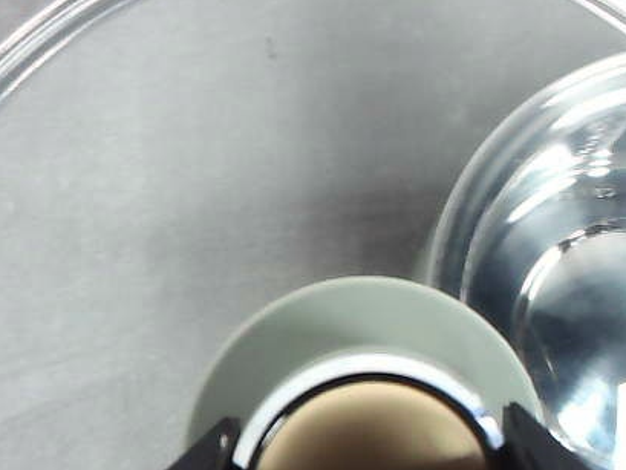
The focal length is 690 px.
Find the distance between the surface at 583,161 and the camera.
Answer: ~13 inches
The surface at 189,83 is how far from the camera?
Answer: ~19 inches
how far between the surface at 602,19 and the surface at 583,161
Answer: ~7 inches
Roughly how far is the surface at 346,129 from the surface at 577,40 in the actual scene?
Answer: ~6 inches
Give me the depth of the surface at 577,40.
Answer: ~18 inches
